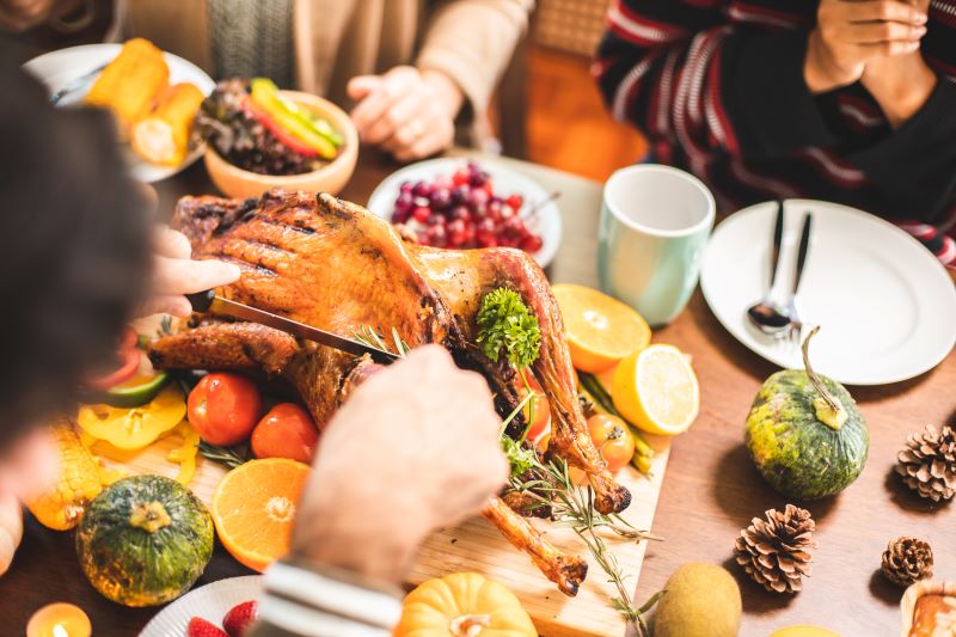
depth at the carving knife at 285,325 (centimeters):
84
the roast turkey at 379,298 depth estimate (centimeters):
84
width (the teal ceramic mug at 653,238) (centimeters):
9
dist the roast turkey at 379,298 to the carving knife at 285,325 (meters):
0.07
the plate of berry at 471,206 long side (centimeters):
16
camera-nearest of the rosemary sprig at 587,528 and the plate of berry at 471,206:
rosemary sprig
